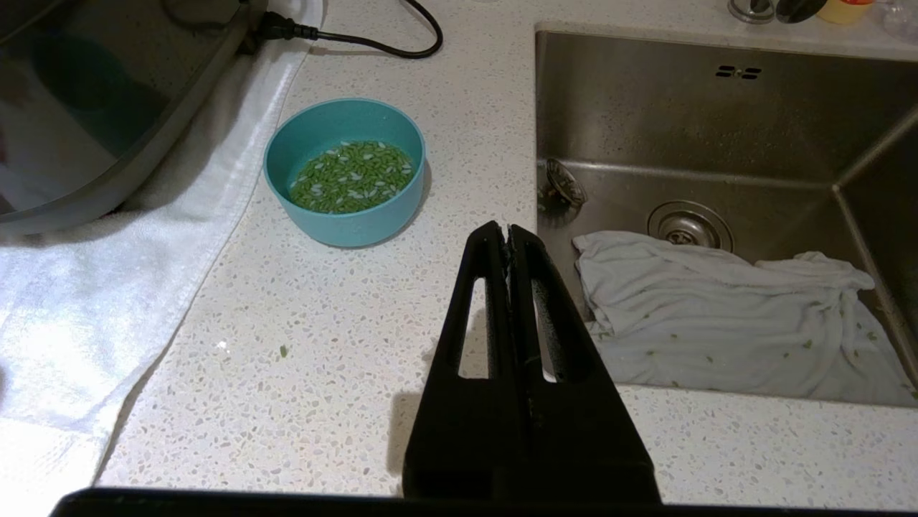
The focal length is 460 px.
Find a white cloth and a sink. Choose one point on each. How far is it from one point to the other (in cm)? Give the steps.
White cloth: pixel (731, 316), depth ≈ 56.1 cm
Sink: pixel (717, 136), depth ≈ 60.1 cm
Offset in the image plane ≈ 23.1 cm
Depth offset = 60.1 - 56.1 = 4.0 cm
Total distance = sqrt(offset in the image plane^2 + depth offset^2) = sqrt(23.1^2 + 4.0^2) = 23.4 cm
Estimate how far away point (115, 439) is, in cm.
28.0
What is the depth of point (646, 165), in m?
0.653
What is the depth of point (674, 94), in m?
0.554
